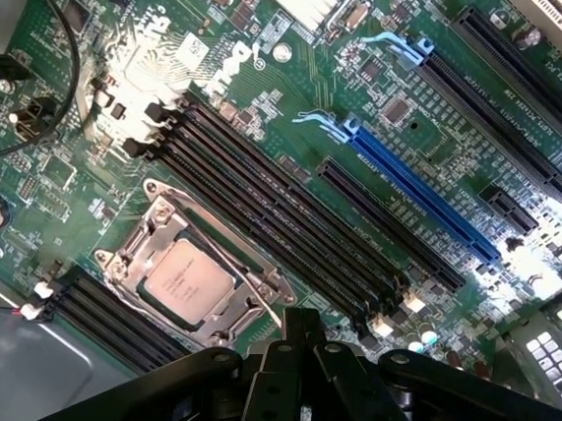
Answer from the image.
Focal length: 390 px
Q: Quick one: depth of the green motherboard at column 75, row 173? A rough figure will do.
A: 0.21 m.
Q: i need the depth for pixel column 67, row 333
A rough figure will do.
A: 0.24 m.
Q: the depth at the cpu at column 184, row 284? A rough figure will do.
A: 0.21 m.
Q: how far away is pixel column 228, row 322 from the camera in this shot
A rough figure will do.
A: 0.22 m.
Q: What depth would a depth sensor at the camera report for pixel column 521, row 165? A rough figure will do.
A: 0.17 m.
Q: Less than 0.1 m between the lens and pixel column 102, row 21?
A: Nope.
